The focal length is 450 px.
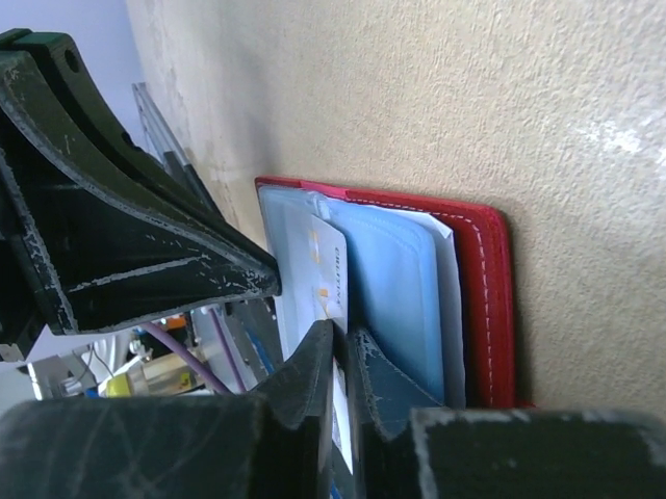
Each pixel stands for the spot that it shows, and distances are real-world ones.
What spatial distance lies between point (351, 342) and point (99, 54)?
0.603 meters

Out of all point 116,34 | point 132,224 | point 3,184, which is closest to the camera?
point 3,184

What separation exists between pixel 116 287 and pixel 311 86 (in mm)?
111

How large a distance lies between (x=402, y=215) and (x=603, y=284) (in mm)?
46

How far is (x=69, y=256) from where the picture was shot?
0.539 ft

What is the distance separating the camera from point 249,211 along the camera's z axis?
26.2 centimetres

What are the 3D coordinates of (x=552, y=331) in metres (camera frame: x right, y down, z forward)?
(0.039, 0.015, 0.079)

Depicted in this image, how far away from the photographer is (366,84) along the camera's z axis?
11.2cm

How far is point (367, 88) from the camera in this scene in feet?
0.368

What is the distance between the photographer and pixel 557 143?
0.068m

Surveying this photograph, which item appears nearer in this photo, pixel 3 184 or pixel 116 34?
pixel 3 184

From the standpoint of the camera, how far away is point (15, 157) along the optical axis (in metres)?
0.136

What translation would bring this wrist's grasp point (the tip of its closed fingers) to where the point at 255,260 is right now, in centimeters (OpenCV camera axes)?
(-3.5, -2.4, 4.0)

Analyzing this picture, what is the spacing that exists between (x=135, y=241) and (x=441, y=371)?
0.125m

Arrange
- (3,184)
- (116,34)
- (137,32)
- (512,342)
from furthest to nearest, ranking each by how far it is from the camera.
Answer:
(116,34), (137,32), (3,184), (512,342)

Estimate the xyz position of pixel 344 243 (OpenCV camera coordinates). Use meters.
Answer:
(0.004, -0.002, 0.131)

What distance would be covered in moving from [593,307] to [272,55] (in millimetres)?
137

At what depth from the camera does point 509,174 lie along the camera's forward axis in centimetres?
7.8

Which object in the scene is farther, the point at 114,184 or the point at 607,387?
the point at 114,184

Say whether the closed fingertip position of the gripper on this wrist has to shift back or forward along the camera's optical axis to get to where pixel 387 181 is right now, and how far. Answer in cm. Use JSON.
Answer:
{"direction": "back", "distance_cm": 3.2}

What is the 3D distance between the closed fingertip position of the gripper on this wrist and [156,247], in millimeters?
81

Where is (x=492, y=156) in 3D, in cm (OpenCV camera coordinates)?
(2.9, -1.7, 8.1)

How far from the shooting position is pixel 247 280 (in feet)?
0.626

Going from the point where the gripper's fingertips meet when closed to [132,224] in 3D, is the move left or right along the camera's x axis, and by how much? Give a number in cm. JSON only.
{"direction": "left", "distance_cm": 7.6}

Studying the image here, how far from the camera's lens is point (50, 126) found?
137 mm

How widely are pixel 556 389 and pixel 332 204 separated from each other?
0.260 feet

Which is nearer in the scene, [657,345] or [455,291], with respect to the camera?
[657,345]
